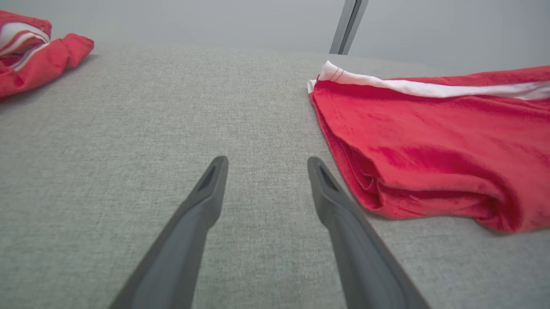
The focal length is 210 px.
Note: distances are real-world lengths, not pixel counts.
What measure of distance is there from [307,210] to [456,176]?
95 mm

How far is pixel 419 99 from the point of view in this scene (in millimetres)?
206

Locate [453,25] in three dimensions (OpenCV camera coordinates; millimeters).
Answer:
(525, -364, 587)

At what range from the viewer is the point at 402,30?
0.592 m

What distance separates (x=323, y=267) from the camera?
11.0cm

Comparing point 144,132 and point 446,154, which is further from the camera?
point 144,132

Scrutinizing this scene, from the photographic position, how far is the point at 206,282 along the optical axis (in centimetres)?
10.0

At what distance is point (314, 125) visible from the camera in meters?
0.183

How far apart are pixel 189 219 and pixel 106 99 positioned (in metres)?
0.175

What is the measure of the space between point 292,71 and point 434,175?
18.5cm

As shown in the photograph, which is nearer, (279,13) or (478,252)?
(478,252)

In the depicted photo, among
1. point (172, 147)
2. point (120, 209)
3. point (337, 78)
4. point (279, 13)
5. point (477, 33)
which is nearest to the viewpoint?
point (120, 209)

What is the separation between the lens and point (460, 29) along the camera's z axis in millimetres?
597

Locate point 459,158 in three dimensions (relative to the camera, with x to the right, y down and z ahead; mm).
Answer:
(120, 6, 132)

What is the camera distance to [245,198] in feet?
0.425

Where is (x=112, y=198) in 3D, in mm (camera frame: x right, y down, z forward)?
(-95, 29, 120)

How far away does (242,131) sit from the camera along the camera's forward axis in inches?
6.63

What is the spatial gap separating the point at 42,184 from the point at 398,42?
791mm

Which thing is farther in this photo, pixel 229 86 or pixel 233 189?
pixel 229 86

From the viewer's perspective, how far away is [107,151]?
5.58 inches

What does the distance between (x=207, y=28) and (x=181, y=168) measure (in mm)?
532

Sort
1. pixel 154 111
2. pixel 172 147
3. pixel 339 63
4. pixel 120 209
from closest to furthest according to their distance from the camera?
pixel 120 209, pixel 172 147, pixel 154 111, pixel 339 63

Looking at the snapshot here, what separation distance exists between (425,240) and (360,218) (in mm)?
90
